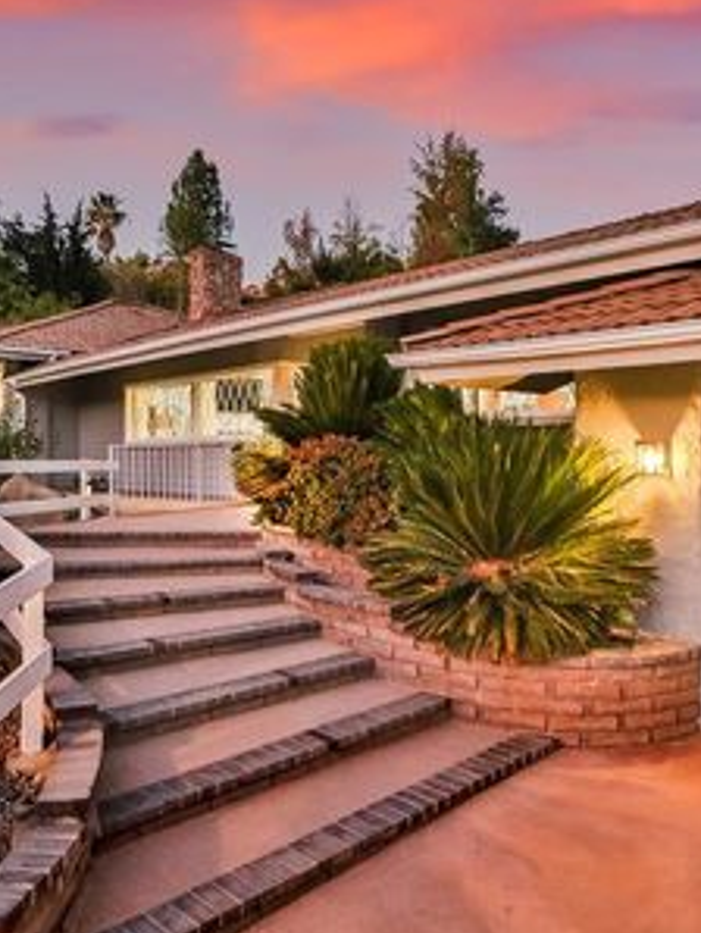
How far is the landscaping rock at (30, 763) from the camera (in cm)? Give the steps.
Endpoints: (7, 768), (56, 758)
Physical size ≈ 25.5 cm
Apparent size = √((56 − 7)² + (768 − 758)²) = 50 px
Focal length ≈ 820 px
Distance from the camera = focal length × physical size ÷ apparent size = 820 × 25.5 ÷ 50 = 418.2 cm
